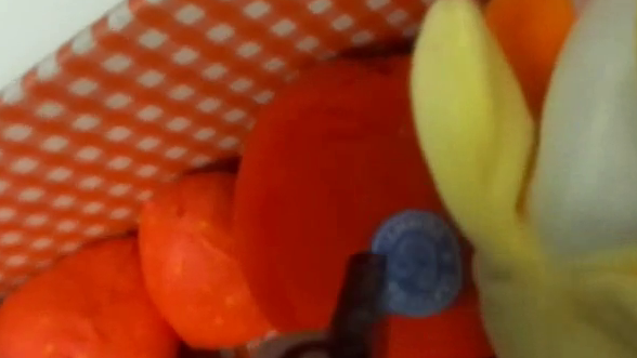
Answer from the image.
Prompt: is the spot at (373, 103) nearer to camera compared to the spot at (106, 170)
Response: Yes.

Prompt: is the spot at (381, 326) nearer to camera compared to the spot at (484, 349)
Response: Yes.

Prompt: is the spot at (77, 5) nearer to camera compared to the spot at (247, 225)
Response: No.

Prompt: Quick one: depth of the spot at (322, 283) in cm?
Response: 17.9 cm.

Prompt: how far is it the spot at (373, 103) to the spot at (247, 225)
Measure in cm.
Response: 4.2 cm.

